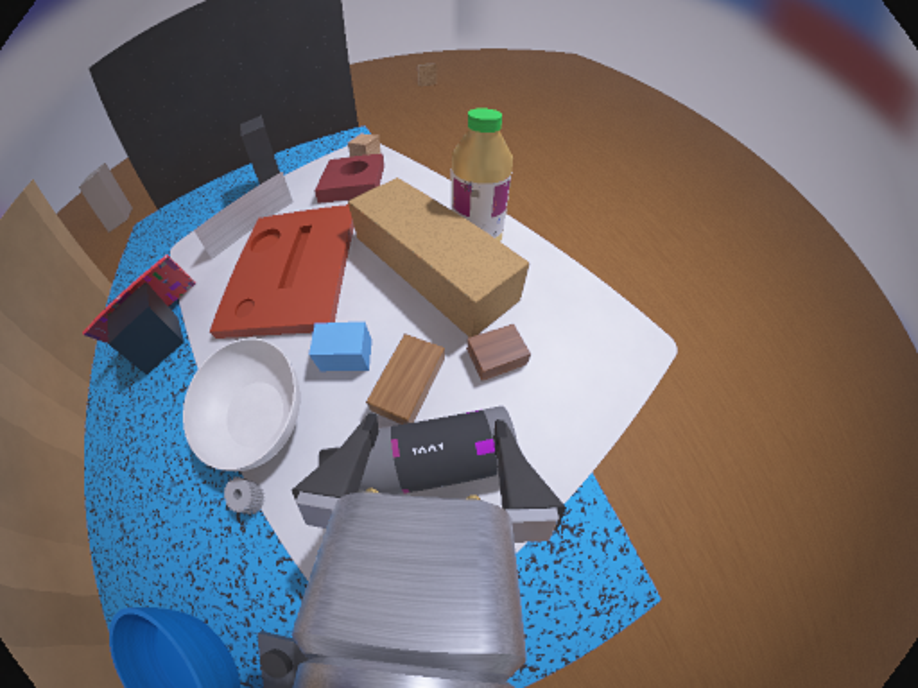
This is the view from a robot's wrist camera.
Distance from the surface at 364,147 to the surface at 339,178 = 3.1 inches
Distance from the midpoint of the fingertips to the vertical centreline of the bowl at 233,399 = 6.5 inches
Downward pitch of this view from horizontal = 59 degrees
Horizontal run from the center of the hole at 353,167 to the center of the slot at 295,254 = 6.7 inches
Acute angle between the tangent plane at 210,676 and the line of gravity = 2 degrees
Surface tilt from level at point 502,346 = 0 degrees
